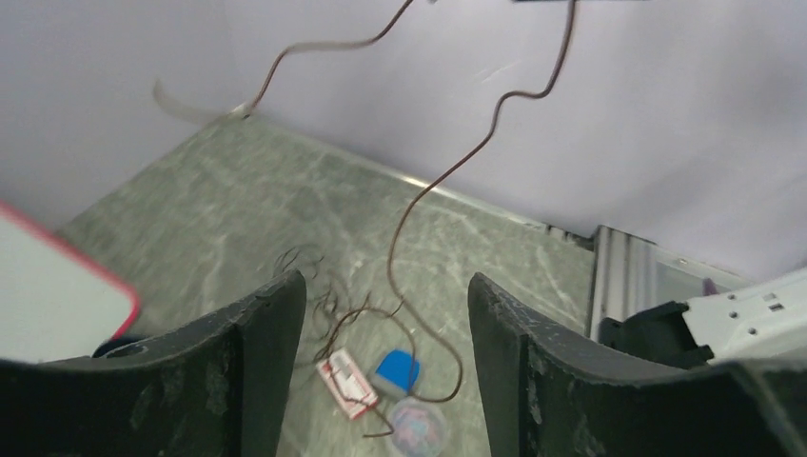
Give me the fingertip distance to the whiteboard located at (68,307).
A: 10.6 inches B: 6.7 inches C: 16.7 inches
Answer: C: 16.7 inches
